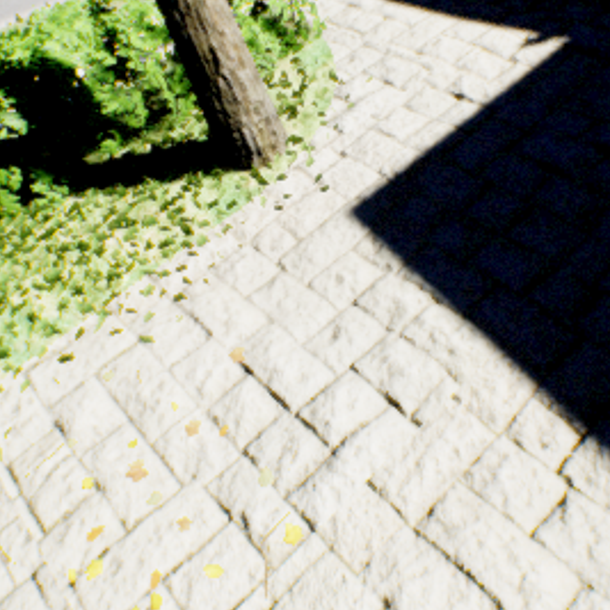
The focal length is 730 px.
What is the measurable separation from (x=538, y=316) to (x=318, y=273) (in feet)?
5.19

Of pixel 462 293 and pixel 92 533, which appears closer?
pixel 92 533

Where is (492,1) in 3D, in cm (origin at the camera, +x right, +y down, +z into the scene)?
(203, -330, 743)

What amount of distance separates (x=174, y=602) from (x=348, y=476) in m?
1.11

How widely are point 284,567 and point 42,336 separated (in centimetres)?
266

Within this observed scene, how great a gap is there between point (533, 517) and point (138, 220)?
156 inches

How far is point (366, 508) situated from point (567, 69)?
437 cm

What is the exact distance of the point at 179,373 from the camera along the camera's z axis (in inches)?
201

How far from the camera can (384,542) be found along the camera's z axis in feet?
13.4

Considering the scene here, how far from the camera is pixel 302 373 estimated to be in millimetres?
4881

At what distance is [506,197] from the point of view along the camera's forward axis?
548cm

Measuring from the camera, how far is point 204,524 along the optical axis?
4.38m

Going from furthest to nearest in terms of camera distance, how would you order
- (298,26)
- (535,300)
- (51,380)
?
(298,26) → (51,380) → (535,300)

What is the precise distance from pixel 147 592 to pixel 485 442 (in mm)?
1996

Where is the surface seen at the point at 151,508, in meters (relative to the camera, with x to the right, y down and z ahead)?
(-0.88, 1.13, 4.53)

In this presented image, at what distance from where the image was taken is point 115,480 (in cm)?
470

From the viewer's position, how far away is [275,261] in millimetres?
5601

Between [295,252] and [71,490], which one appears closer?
[71,490]

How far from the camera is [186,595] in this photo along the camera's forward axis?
13.6 ft

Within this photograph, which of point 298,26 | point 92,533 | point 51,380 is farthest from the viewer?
point 298,26

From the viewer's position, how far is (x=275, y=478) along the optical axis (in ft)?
14.6

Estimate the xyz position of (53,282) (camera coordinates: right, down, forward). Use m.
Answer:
(-2.02, -0.23, 5.98)

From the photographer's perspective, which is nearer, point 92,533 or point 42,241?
point 92,533
